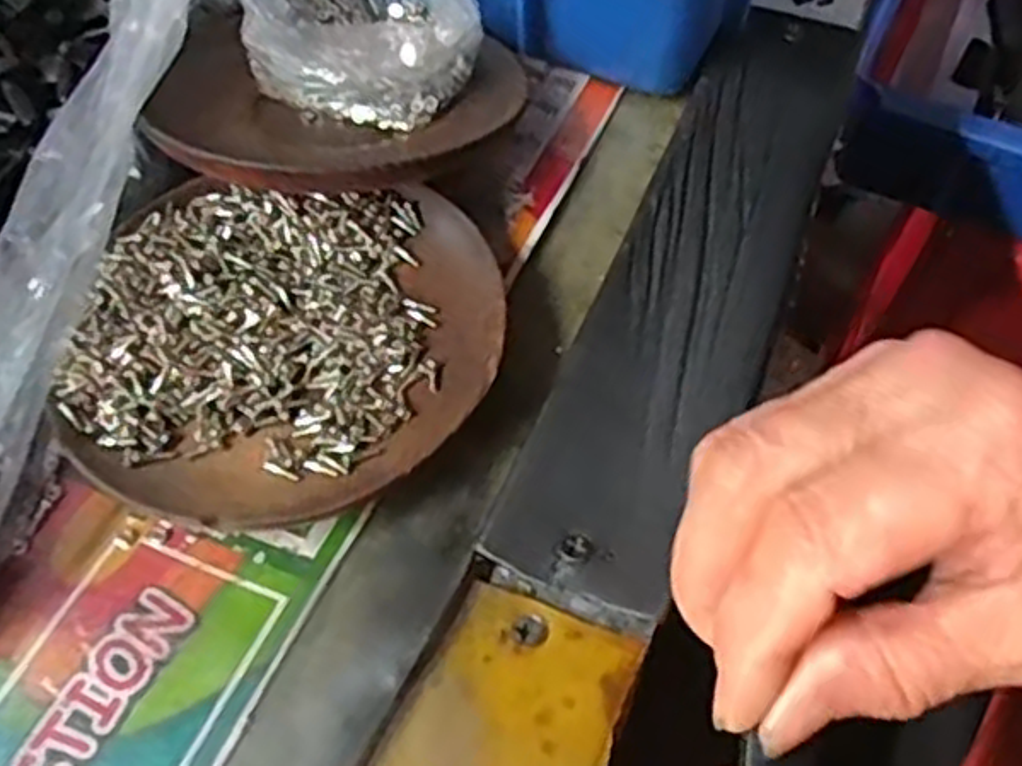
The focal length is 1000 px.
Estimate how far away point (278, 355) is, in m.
0.26
